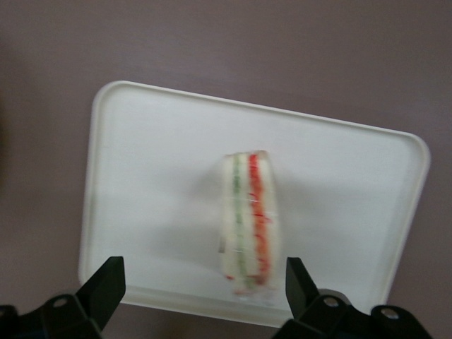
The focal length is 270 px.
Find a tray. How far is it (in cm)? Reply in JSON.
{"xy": [155, 198], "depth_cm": 32.8}
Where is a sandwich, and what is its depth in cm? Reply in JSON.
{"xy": [249, 219], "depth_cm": 26.7}
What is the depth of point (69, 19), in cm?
29.3
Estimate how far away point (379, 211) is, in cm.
32.9
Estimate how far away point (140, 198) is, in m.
0.328
